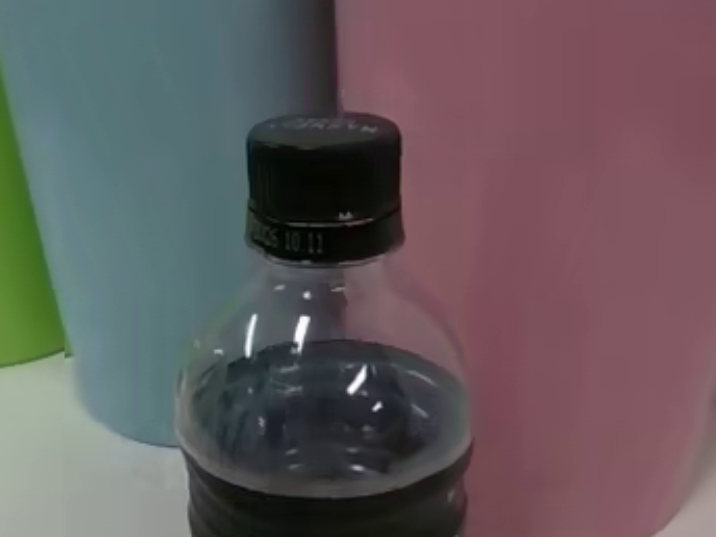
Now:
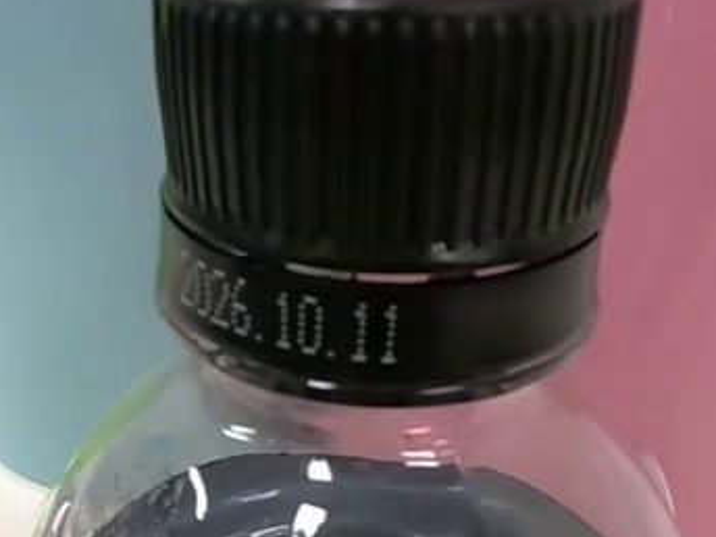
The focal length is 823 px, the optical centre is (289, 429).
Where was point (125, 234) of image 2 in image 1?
[206, 250]
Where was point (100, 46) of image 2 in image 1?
[194, 128]
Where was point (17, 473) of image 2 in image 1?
[117, 431]
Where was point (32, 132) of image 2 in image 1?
[147, 183]
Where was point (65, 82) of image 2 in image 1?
[171, 150]
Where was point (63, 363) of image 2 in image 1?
[158, 343]
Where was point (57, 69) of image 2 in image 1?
[166, 143]
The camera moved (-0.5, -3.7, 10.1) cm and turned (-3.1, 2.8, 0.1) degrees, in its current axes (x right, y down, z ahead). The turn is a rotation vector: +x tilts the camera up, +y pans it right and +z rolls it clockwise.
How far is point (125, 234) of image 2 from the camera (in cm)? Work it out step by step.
Match in image 1: (206, 250)
Lens distortion: small
With the camera's turn undone = (206, 250) rotated by (3.1, -2.8, -0.1) degrees = (163, 202)
Parallax in x = 163 − 125 = 38 px
Pixels from centre = 163 − 289 = -126 px
Depth = (focal length × move right − pixels from centre × move ahead) / parallax = (823 × (-0.5) − (-126) × 10.1) / 38 = (-411.5 − (-1272.6)) / 38 = 861.1 / 38 = 22.7 cm
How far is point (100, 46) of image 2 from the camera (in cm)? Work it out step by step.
Match in image 1: (194, 128)
Lens distortion: small
With the camera's turn undone = (194, 128) rotated by (3.1, -2.8, -0.1) degrees = (150, 74)
Parallax in x = 150 − 100 = 50 px
Pixels from centre = 150 − 289 = -139 px
Depth = (focal length × move right − pixels from centre × move ahead) / parallax = (823 × (-0.5) − (-139) × 10.1) / 50 = (-411.5 − (-1403.9)) / 50 = 992.4 / 50 = 19.8 cm
